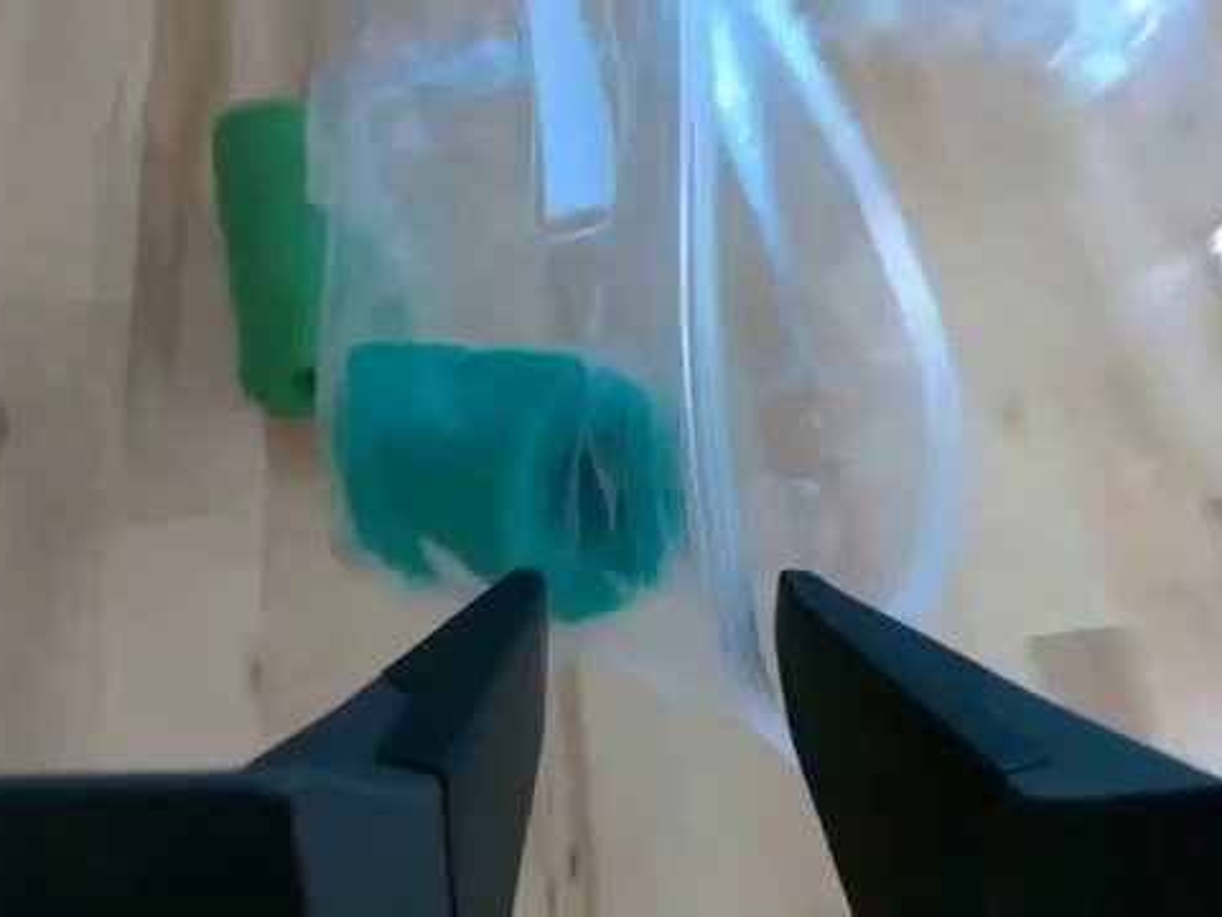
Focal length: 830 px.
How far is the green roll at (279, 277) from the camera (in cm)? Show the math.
Real size ≈ 10.7 cm
Opposite edges: (258, 103), (297, 416)
Size in the image = √((297 − 258)² + (416 − 103)²) = 315 px
Distance from the camera = focal length × real size ÷ size in the image = 830 × 10.7 ÷ 315 = 28.2 cm
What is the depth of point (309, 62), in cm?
33.1
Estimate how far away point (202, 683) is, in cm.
24.1
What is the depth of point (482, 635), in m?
0.08
